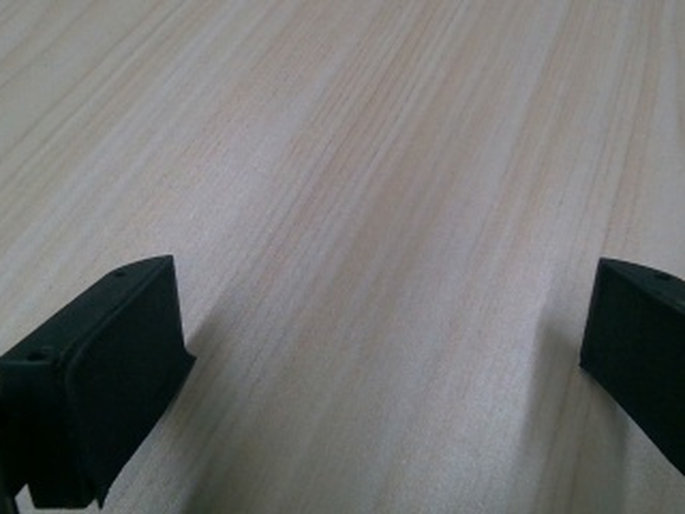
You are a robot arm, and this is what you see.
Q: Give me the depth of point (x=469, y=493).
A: 8.8 cm
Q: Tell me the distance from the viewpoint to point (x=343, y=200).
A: 11.9 cm
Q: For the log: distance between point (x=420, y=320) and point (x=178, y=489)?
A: 6.0 cm
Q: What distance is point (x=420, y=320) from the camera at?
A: 10.4 cm
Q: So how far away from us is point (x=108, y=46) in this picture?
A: 14.5 cm
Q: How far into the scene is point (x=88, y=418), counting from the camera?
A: 6.3 cm
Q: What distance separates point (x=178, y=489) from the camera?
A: 8.9 cm
